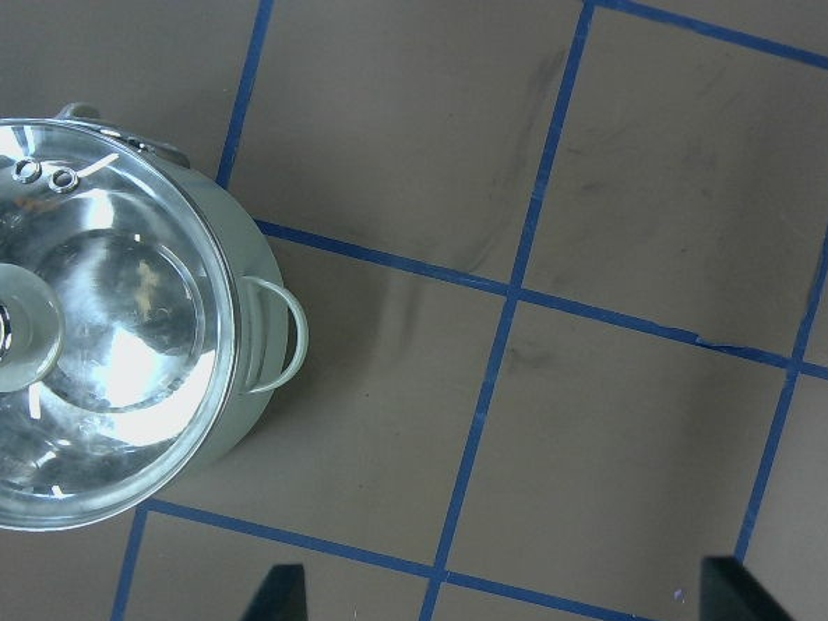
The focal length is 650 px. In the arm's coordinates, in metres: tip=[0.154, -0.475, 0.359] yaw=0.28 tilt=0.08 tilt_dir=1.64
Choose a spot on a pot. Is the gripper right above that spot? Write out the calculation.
Pot: pixel (147, 307)
Where the gripper would land: (459, 402)
Offset right in the image ≈ -0.203 m
Offset up in the image ≈ 0.077 m
Image right, in the arm's axes = (cos(yaw), sin(yaw)) = (cos(0.28), sin(0.28)) = (0.961, 0.276)
Image up, in the arm's axes = (-sin(yaw), cos(yaw)) = (-0.276, 0.961)
Move = offset right × image right + offset up × image up = -0.203 × (0.961, 0.276) + 0.077 × (-0.276, 0.961) = (-0.216, 0.018) m
Target = tip + move = (0.154, -0.475) + (-0.216, 0.018) = (-0.062, -0.457) m
Distance to move = √((-0.216)² + 0.018²) = 0.217 m
Lined up (within 0.02 m)? 0.217 ≥ 0.02, so no
